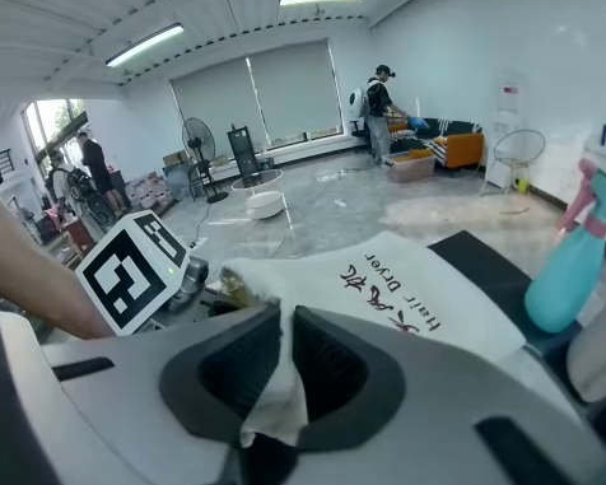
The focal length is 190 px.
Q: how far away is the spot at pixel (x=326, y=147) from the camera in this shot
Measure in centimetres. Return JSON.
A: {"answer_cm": 384.8}
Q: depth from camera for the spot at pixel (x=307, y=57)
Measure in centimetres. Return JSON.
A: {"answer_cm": 289.4}
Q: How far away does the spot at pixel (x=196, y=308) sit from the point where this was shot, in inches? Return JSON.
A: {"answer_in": 6.0}
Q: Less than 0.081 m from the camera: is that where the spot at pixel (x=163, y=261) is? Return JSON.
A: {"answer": false}
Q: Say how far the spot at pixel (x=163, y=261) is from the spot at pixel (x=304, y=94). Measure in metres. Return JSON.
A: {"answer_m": 4.481}
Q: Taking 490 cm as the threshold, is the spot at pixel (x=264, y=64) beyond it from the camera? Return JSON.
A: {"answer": false}
